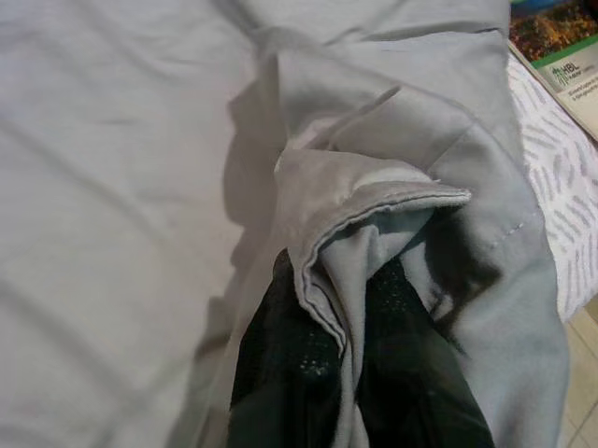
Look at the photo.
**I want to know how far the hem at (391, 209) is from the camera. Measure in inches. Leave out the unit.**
2.9

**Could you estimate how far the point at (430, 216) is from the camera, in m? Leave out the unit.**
0.080

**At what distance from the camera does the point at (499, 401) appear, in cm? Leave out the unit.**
7.9

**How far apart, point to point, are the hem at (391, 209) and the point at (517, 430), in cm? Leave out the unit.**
5.4

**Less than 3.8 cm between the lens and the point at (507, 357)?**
no

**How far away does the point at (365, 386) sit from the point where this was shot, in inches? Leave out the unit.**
2.4

